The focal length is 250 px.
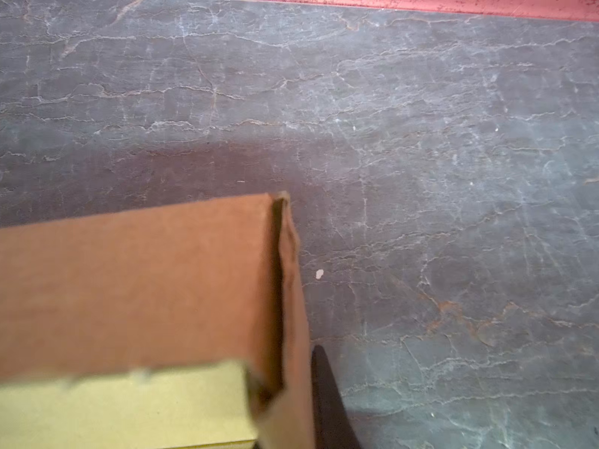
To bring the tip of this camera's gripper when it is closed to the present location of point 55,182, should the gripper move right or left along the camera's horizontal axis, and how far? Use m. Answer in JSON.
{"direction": "left", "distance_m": 0.209}

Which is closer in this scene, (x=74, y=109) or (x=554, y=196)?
(x=554, y=196)

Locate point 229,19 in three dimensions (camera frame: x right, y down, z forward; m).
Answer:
(-0.077, -0.213, 0.274)

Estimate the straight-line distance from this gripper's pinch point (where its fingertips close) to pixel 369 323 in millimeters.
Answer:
104

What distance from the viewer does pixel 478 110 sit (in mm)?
237

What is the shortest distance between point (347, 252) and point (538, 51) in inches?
11.52

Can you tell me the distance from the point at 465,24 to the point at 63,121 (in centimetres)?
42.1

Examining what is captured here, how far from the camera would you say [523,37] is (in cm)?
26.4

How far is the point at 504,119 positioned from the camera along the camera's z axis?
23.4cm

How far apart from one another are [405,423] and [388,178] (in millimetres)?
167

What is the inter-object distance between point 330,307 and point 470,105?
22.4 centimetres

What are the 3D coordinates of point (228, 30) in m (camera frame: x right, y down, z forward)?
(-0.077, -0.197, 0.269)

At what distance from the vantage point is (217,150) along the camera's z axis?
0.742 feet

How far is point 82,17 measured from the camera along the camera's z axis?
0.907 ft

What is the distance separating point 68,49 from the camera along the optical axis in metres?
0.26

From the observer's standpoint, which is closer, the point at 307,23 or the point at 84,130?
the point at 84,130

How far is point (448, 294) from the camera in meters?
0.19

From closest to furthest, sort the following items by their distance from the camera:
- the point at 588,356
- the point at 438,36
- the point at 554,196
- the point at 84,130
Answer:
the point at 588,356, the point at 554,196, the point at 84,130, the point at 438,36

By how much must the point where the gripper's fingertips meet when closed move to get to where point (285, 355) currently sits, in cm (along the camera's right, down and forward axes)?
(-0.3, -1.9, -3.5)

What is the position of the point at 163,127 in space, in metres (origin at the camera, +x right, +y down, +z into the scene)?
(-0.126, -0.084, 0.234)

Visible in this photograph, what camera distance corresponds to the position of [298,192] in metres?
0.21

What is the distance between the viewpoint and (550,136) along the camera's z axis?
228 millimetres

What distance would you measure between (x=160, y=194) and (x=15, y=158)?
0.456 feet

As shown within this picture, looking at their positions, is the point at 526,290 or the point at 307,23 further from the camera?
the point at 307,23

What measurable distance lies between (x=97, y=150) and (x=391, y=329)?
28.4cm

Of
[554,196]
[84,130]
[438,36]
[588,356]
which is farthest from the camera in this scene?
[438,36]

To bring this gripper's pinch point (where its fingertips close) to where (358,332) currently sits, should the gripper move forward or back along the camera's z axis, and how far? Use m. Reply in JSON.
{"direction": "forward", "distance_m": 0.087}
